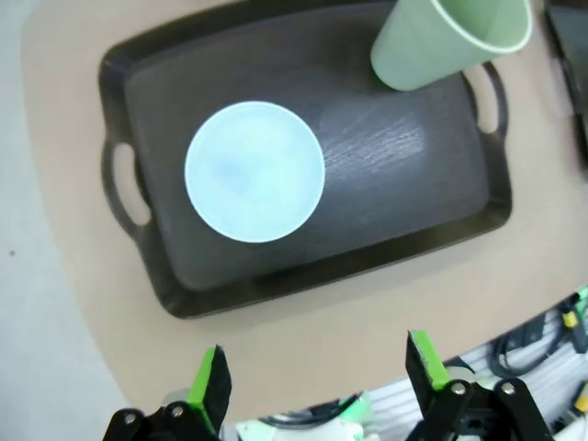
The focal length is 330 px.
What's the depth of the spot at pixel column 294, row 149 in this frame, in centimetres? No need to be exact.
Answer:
Maybe 27 cm.
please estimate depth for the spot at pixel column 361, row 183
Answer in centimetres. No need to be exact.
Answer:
I'd estimate 34 cm.
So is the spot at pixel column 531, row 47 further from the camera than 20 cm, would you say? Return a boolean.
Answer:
true
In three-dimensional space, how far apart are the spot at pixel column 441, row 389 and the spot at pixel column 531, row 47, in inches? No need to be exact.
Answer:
I get 20 in.
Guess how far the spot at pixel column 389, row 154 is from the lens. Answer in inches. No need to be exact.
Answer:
It's roughly 13 in from the lens.
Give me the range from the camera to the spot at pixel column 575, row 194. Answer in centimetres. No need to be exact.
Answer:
It's about 41 cm away.
